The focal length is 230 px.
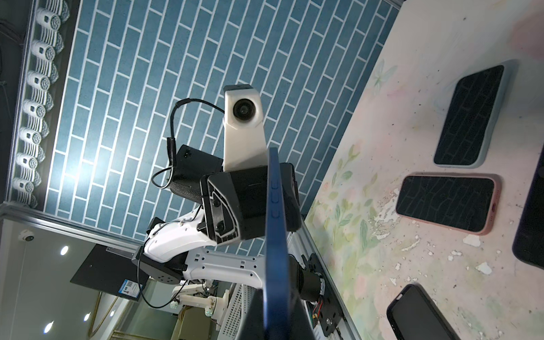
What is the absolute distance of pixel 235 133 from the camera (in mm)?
207

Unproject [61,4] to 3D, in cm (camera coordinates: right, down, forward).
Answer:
(-55.6, -40.9, 60.6)

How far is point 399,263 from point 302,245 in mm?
389

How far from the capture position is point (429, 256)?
1.164 ft

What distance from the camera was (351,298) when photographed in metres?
0.478

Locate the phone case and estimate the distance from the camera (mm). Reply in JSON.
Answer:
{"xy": [424, 326], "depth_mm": 322}

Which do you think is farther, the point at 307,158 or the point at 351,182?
the point at 307,158

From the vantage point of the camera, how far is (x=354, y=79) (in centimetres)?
76.0

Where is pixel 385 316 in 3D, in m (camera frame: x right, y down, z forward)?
(0.194, 0.233, 0.391)

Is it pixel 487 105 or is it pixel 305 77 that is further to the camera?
pixel 305 77

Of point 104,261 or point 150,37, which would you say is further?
point 104,261

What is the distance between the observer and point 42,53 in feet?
2.063

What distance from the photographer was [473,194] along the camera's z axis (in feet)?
1.026

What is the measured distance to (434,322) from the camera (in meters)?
0.310

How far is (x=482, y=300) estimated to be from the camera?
27.5cm

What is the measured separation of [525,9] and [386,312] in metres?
0.484

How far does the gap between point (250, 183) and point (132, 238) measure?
79.6 centimetres

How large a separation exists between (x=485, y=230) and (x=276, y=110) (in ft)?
1.929
